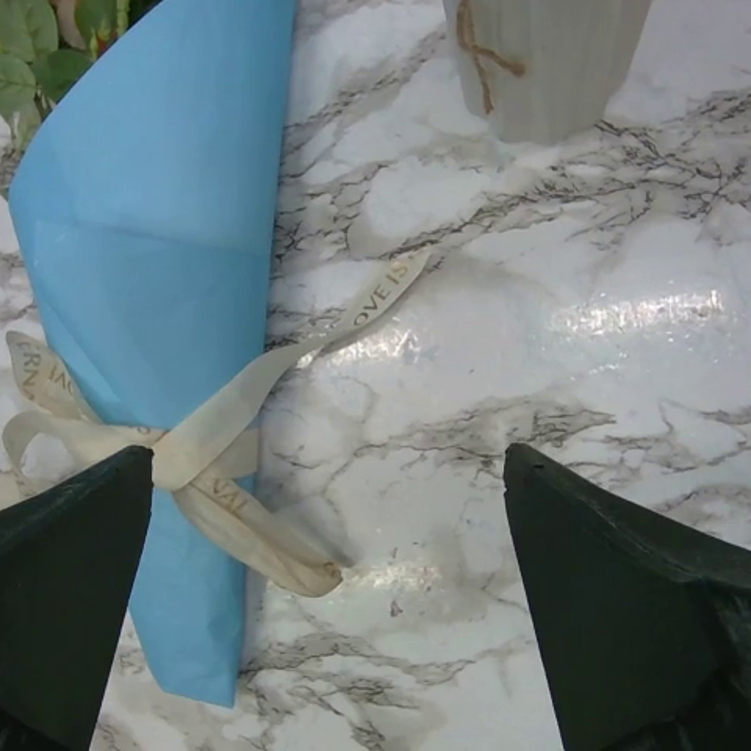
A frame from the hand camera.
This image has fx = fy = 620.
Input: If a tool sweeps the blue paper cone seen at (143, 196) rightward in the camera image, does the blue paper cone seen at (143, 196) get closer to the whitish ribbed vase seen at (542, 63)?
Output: yes
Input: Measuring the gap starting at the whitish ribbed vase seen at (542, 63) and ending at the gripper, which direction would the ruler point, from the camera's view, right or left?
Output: left
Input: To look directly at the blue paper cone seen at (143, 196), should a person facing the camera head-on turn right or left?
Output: right
